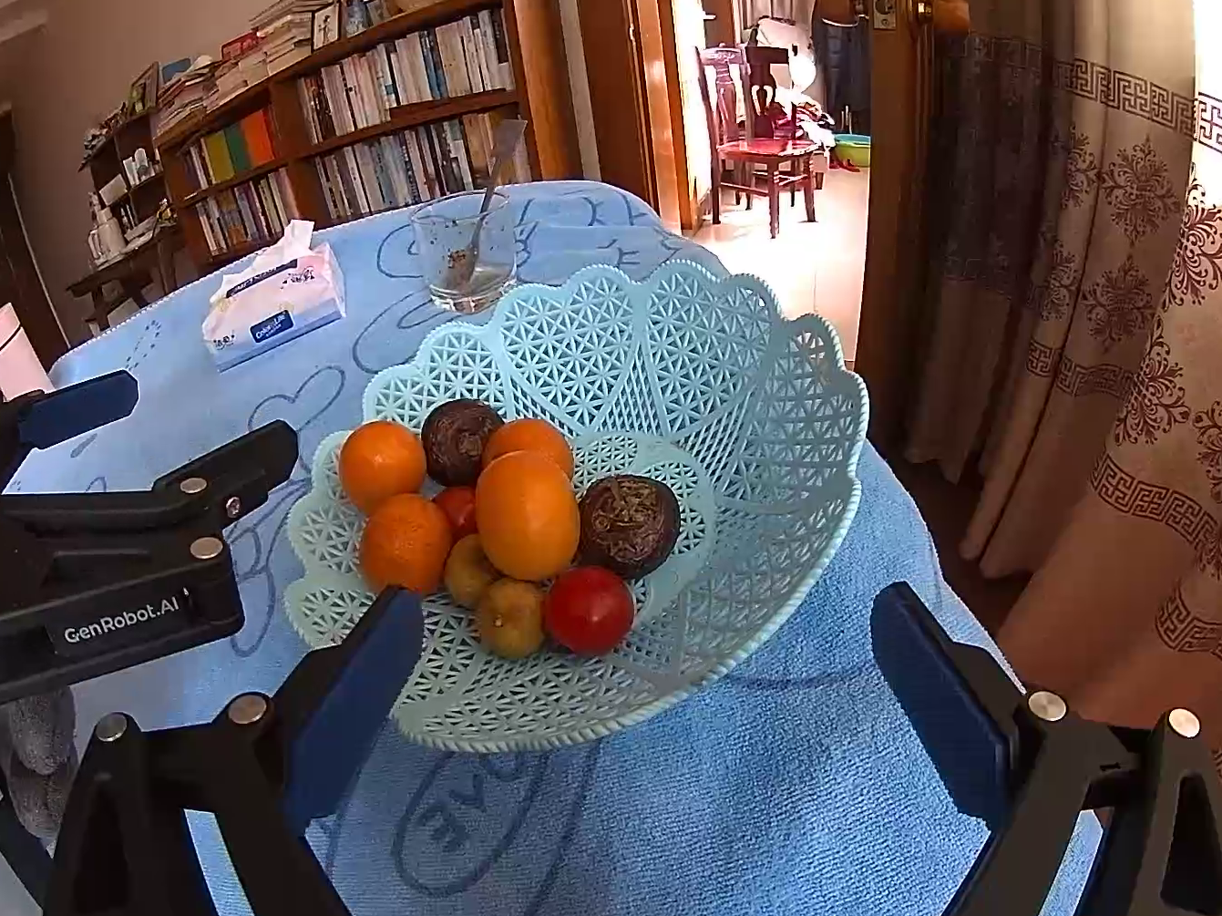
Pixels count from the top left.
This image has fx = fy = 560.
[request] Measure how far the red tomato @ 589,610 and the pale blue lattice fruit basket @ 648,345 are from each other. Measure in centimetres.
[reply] 13 centimetres
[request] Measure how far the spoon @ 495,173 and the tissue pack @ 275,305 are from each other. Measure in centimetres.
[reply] 21 centimetres
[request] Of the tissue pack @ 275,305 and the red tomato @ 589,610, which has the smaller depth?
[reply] the red tomato
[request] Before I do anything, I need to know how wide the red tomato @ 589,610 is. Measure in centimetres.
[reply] 3 centimetres
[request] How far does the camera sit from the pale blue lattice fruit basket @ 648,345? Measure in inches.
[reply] 10 inches
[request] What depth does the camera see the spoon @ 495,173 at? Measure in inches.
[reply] 15 inches
